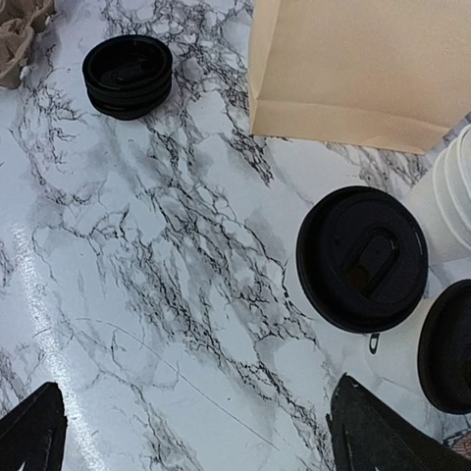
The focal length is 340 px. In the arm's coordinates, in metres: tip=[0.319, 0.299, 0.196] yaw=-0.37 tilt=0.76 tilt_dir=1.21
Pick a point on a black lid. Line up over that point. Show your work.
Black lid: pixel (468, 340)
Where the gripper would land: (199, 362)
Error right in the picture ~ 0.162 m
Error up in the picture ~ 0.004 m
Picture right, in the arm's axes = (cos(yaw), sin(yaw)) = (cos(-0.37), sin(-0.37)) = (0.932, -0.362)
Picture up, in the arm's axes = (-sin(yaw), cos(yaw)) = (0.362, 0.932)
Move = error right * picture right + error up * picture up = 0.162 * (0.932, -0.362) + 0.004 * (0.362, 0.932) = (0.152, -0.055) m
New position = tip + move = (0.319, 0.299) + (0.152, -0.055) = (0.471, 0.244) m
Distance to move = sqrt(0.152**2 + (-0.055)**2) = 0.162 m
Lined up to begin with (within 0.02 m)? 0.162 >= 0.02, so no
